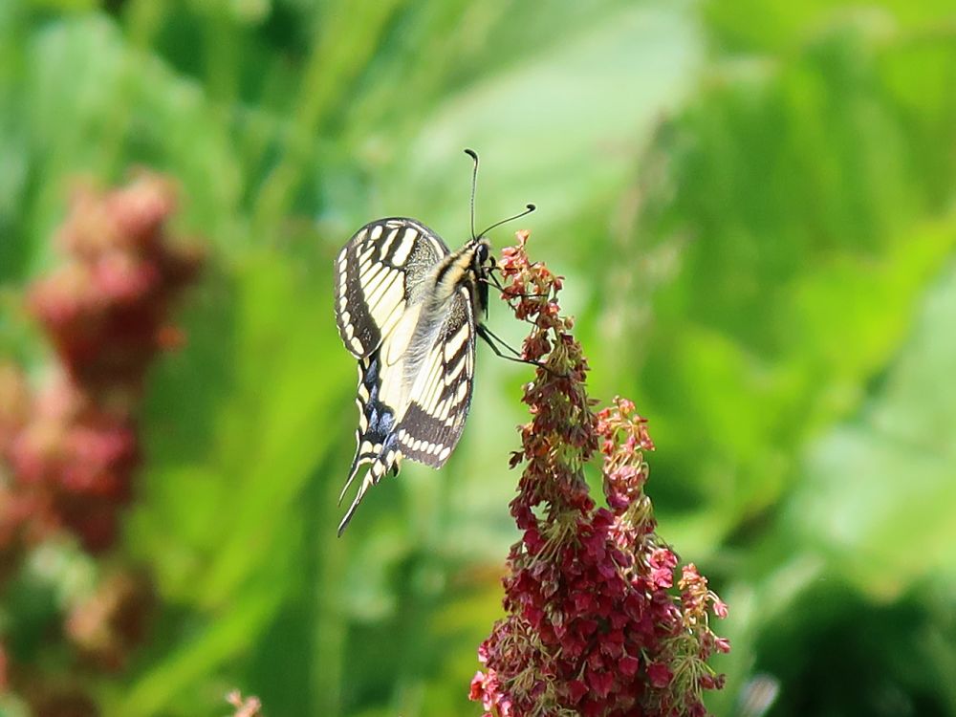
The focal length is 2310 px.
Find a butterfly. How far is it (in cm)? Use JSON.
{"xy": [412, 339], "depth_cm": 35.3}
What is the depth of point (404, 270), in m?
0.375
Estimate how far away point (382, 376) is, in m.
0.353
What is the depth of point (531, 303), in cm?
27.7
